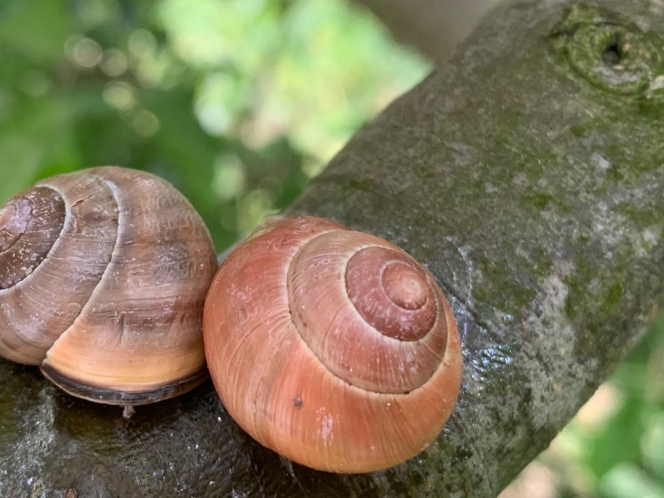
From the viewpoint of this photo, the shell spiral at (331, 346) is 0.071 m away.
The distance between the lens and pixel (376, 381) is 0.070 m.
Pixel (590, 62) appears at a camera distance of 0.086 m.
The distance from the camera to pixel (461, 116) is 0.085 m.
